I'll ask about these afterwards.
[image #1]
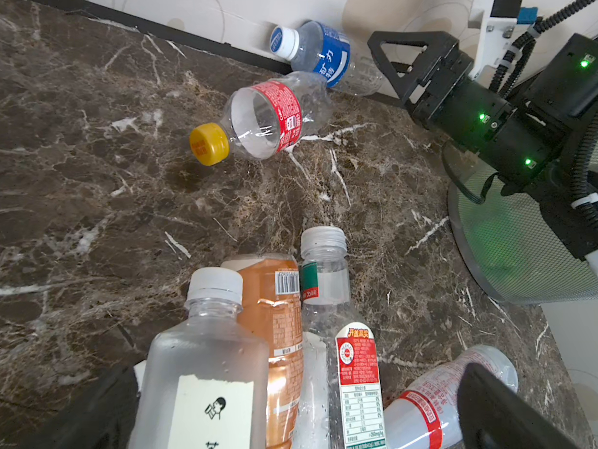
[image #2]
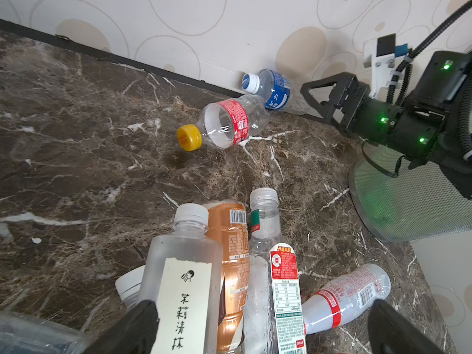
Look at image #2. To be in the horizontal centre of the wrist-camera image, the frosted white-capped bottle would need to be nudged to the left.
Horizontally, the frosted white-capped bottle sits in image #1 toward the left.
